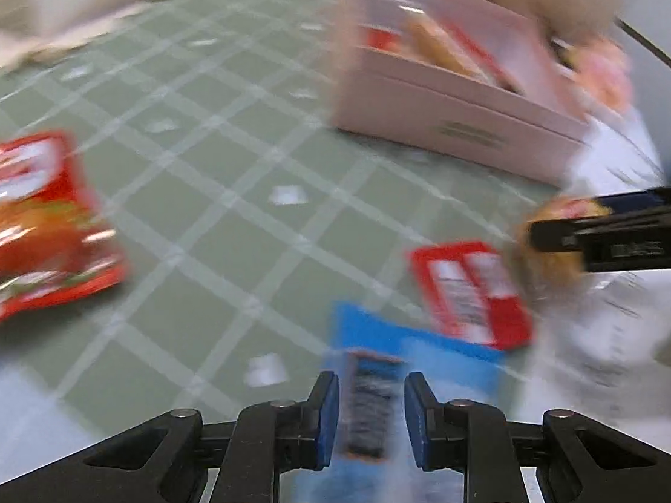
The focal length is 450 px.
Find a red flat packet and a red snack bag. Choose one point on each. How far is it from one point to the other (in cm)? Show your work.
Red flat packet: at (468, 292), depth ≈ 26.6 cm
Red snack bag: at (23, 232), depth ≈ 17.2 cm
Difference in the image plane ≈ 22.8 cm
Depth difference = 26.6 - 17.2 = 9.4 cm
Distance = √(difference in the image plane² + depth difference²) = √(22.8² + 9.4²) = 24.7 cm
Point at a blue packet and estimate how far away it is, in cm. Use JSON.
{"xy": [368, 407], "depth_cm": 20.4}
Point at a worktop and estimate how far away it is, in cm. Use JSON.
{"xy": [628, 310], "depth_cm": 31.1}
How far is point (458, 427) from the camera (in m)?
0.10
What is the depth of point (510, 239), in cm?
30.5
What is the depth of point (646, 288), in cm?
33.4
